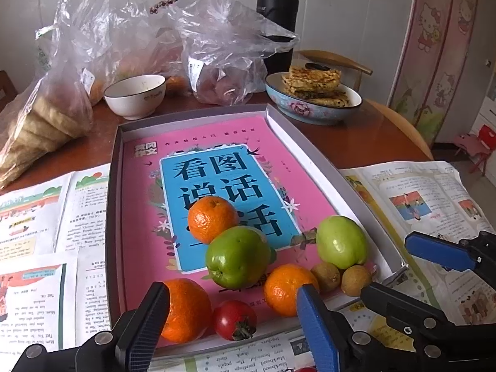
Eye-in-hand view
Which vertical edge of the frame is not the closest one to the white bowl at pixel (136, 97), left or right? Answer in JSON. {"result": "right"}
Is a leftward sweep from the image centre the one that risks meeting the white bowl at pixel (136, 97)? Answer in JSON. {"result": "yes"}
